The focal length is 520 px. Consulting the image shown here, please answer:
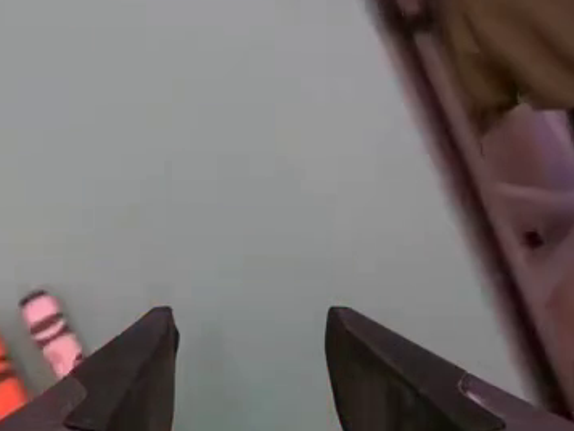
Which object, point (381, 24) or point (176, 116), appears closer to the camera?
point (176, 116)

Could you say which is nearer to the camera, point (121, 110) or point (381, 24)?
point (121, 110)

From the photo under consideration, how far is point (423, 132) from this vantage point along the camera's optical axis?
18.9 cm

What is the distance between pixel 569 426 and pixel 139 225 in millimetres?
116

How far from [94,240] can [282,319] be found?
0.06 meters

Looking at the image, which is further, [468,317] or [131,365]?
[468,317]

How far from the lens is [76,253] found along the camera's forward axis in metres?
0.14

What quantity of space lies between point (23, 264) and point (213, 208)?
58 millimetres

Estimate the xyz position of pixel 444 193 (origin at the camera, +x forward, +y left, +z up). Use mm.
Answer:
(182, -51, 7)

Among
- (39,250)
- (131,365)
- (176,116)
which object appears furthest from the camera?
(176,116)

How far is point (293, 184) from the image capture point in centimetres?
16.8

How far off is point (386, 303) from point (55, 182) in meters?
0.11

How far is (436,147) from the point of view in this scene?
0.617 feet

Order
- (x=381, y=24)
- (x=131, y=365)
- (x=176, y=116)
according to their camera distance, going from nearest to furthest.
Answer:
(x=131, y=365) → (x=176, y=116) → (x=381, y=24)

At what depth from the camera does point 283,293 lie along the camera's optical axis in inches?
6.07

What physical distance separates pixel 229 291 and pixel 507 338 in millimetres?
86

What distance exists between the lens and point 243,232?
0.16m

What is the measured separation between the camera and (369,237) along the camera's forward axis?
0.552ft

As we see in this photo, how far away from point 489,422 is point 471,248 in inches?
4.65

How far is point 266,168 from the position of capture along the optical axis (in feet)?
0.55

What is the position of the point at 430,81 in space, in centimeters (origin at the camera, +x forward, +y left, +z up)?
(19.8, -5.0, 4.7)

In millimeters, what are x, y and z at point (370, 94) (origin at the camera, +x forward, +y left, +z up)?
(188, -28, 42)

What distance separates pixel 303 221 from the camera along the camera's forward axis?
0.16m
